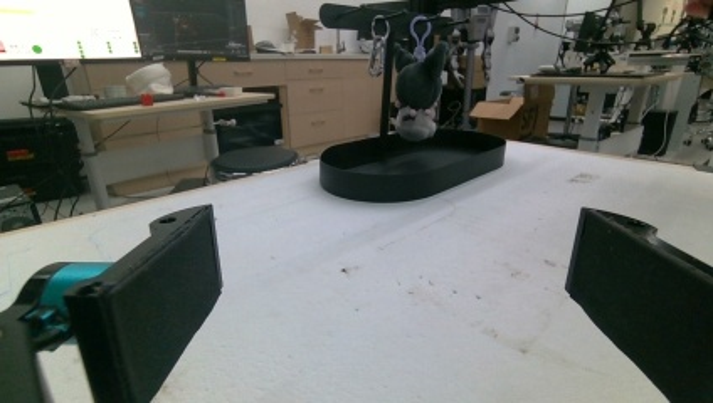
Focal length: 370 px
Prompt: Can you tell me whether point (253,334) or the black oval tray seen at (352,180) is closer to the camera?
Response: point (253,334)

Prompt: How far back from the lens is the small grey plush keychain seen at (419,94)?
Response: 48.1 cm

Prompt: Point (222,32) — depth?
Response: 178.7 cm

Prompt: What is the depth value of point (397,269)?
Response: 25.4 cm

Prompt: Depth comparison between point (412,49) and point (221,47): which is farther?
Response: point (221,47)

Prompt: Which is farther away in this picture, point (562,155) or point (74,163)?
Response: point (74,163)

